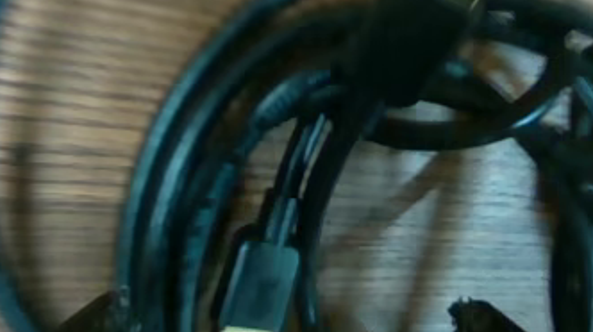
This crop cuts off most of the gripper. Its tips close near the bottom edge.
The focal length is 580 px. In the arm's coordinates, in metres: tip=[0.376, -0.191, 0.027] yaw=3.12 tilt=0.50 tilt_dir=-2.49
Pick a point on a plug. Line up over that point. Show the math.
Plug: pixel (259, 288)
Spot straight below the gripper: (254, 274)
Gap right in the image ≈ 0.001 m
Gap up in the image ≈ -0.003 m
Image right, in the arm's axes = (cos(yaw), sin(yaw)) = (cos(3.12), sin(3.12)) = (-1.000, 0.022)
Image up, in the arm's axes = (-sin(yaw), cos(yaw)) = (-0.022, -1.000)
Move = gap right × image right + gap up × image up = 0.001 × (-1.000, 0.022) + (-0.003) × (-0.022, -1.000) = (-0.001, 0.003) m
Target = tip + move = (0.376, -0.191) + (-0.001, 0.003) = (0.375, -0.188) m
Length of the move = √((-0.001)² + 0.003²) = 0.003 m
Lined up before moving (within 0.02 m)? 0.003 < 0.02, so yes
